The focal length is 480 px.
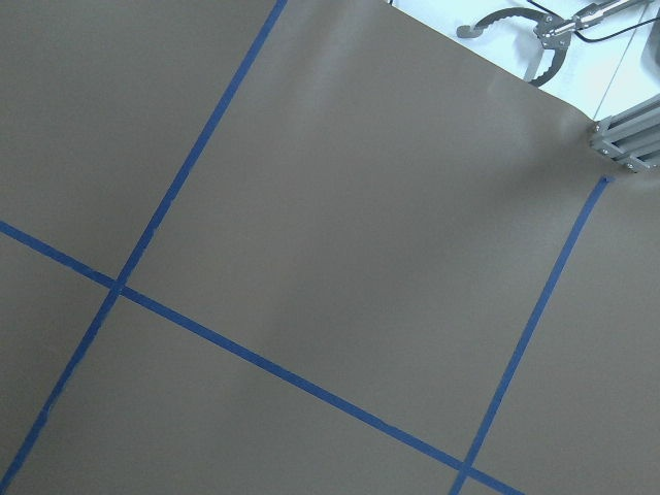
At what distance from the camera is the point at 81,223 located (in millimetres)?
477

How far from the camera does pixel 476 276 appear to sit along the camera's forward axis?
0.509 meters

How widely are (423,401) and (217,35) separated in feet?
1.434

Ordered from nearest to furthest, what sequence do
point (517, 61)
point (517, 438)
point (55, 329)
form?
point (55, 329) < point (517, 438) < point (517, 61)

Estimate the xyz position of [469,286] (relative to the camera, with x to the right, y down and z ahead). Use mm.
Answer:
(147, 38, 508)

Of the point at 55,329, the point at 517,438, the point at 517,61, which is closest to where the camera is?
the point at 55,329

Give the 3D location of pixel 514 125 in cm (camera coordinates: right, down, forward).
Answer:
(20.0, -13.7, 52.3)

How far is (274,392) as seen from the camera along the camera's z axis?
483mm

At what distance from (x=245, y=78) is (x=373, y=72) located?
0.135 m

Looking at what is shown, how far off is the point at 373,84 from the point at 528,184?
0.199 metres

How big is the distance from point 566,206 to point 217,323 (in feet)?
1.289

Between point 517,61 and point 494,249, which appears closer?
point 494,249

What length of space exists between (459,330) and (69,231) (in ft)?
1.339

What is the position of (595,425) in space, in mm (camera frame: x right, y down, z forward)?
(283, 187, 511)

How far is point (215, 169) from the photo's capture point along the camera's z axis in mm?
492

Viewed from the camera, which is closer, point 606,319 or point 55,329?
point 55,329

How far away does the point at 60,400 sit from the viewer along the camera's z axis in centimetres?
46.4

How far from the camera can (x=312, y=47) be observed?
50.9 cm

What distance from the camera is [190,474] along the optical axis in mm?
470

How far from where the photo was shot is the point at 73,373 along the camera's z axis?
467 millimetres

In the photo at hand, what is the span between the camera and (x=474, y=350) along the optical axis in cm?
50.4

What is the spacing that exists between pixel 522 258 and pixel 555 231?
4.8 cm
